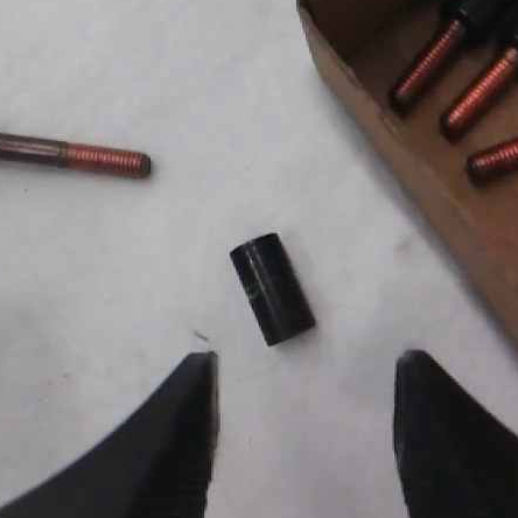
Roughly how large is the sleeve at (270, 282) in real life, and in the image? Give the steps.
Physical span: about 3.5 cm
Edge pixels: (252, 239), (293, 337)
Span in the image = sqrt((293 - 252)^2 + (337 - 239)^2) = 106 px
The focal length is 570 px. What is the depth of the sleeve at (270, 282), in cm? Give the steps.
Distance = focal length * physical span / span in the image = 570 * 3.5 / 106 = 18.8 cm
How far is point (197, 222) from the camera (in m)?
0.208
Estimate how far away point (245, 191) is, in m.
0.207
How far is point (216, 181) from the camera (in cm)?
20.8
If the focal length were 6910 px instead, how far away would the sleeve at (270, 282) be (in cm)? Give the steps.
Distance = focal length * physical span / span in the image = 6910 * 3.5 / 106 = 228.2 cm
